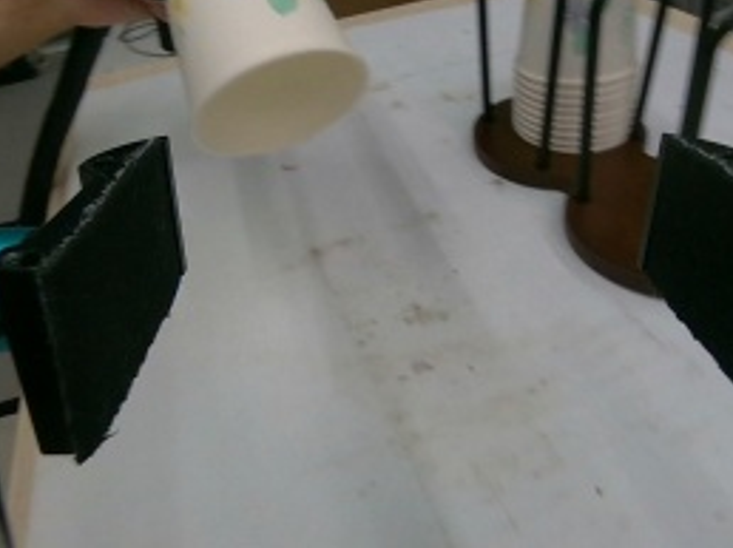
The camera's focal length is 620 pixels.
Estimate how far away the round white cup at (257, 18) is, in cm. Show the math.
True span ≈ 5.4 cm
Edge pixels: (175, 37), (325, 3)
Apparent span = sqrt((325 - 175)^2 + (37 - 3)^2) = 154 px
Depth = focal length * true span / apparent span = 620 * 5.4 / 154 = 21.7 cm
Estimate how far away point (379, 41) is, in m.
0.57
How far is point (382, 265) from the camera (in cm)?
32.3
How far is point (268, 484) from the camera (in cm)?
23.3
